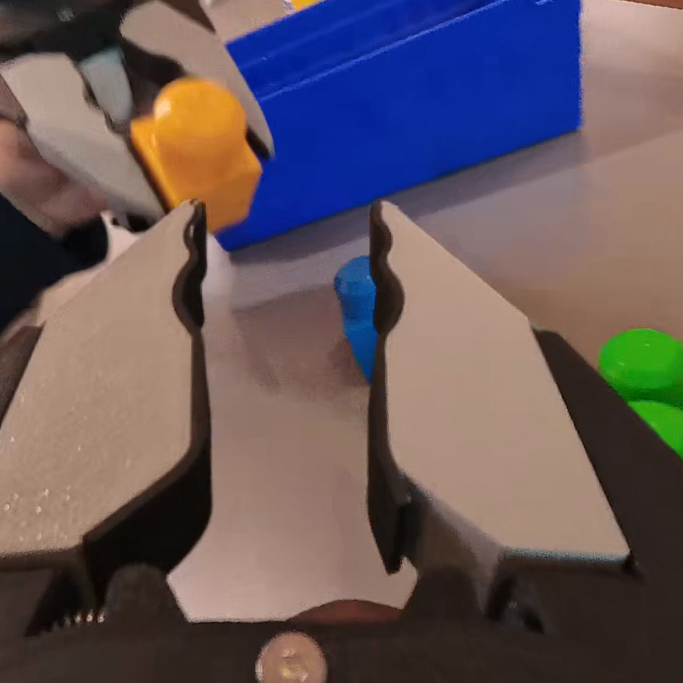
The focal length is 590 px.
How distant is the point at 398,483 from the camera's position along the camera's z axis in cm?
7.4

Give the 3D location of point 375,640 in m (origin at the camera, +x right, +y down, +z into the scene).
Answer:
(0.002, 0.025, 0.056)

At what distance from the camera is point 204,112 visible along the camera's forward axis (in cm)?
16.1

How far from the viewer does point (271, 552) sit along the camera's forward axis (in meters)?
0.250

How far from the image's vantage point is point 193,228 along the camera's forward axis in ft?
0.381

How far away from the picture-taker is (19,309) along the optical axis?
0.351 m

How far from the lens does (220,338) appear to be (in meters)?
0.364

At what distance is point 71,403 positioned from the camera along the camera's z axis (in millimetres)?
78

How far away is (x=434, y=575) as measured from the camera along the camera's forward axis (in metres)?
0.065

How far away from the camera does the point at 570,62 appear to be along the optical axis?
35.7 centimetres
